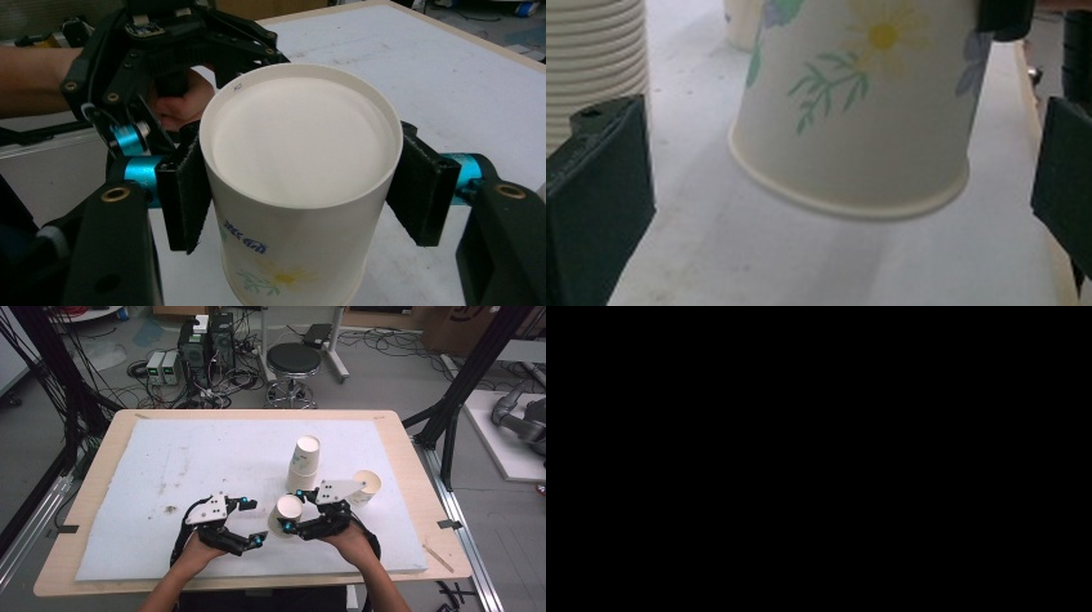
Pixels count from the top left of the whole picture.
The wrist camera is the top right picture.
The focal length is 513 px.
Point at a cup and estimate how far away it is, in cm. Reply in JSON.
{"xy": [865, 38], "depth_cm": 11.1}
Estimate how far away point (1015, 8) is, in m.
0.109
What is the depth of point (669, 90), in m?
0.317
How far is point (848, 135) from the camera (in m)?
0.118
